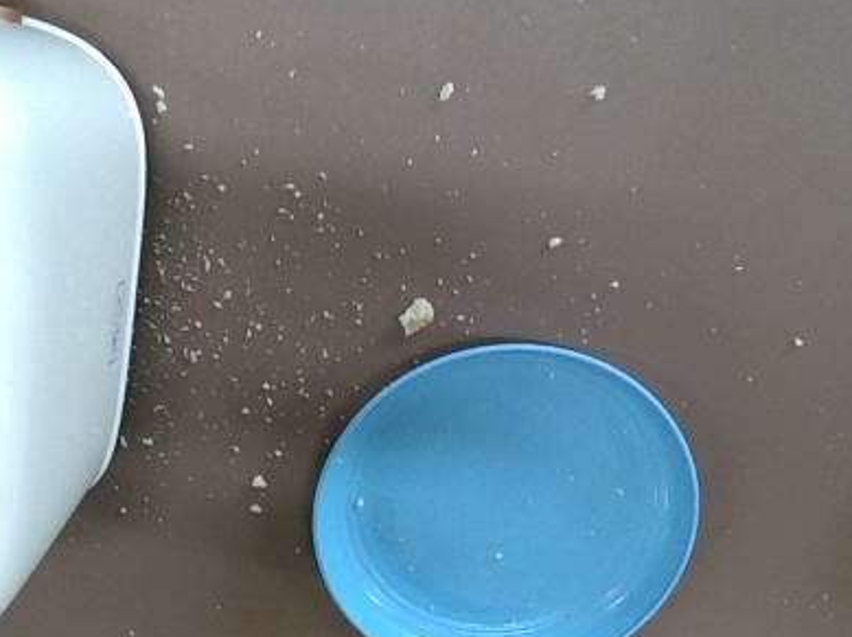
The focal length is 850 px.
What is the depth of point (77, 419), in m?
0.342
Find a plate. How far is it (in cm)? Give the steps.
Location: (504, 513)
Endpoints: (314, 513), (697, 513)
Size in the image = 697 - 314 = 383 px
Real size ≈ 19.7 cm
Distance = focal length · real size / size in the image = 850 · 19.7 / 383 = 43.7 cm
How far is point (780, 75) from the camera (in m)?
0.377
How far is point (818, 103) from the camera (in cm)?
38.1
